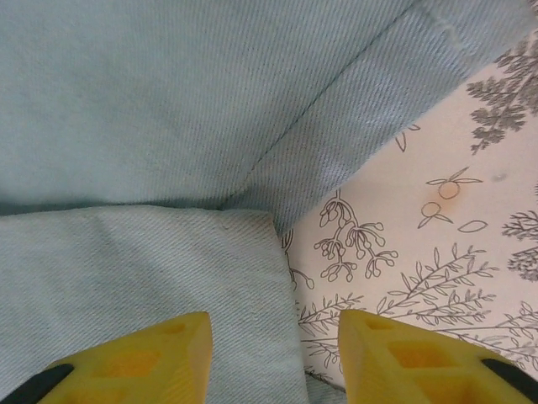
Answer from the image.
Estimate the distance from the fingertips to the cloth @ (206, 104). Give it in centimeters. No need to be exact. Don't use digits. Eight centimetres.
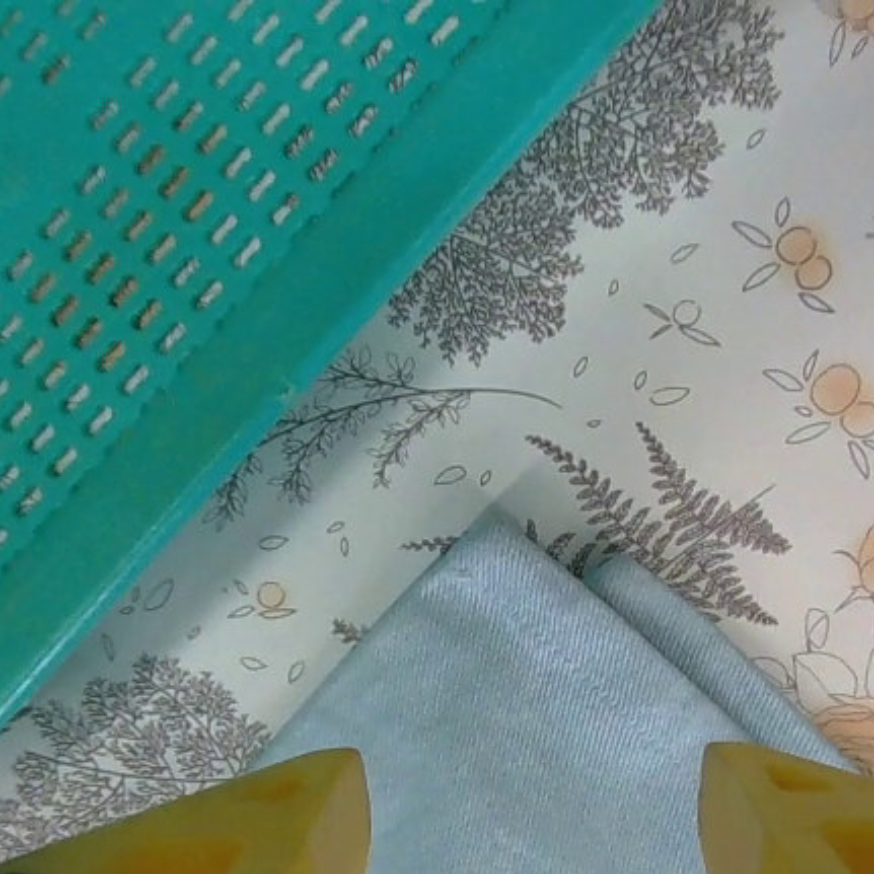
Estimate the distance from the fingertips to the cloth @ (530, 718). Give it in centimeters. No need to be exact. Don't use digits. Ten centimetres.
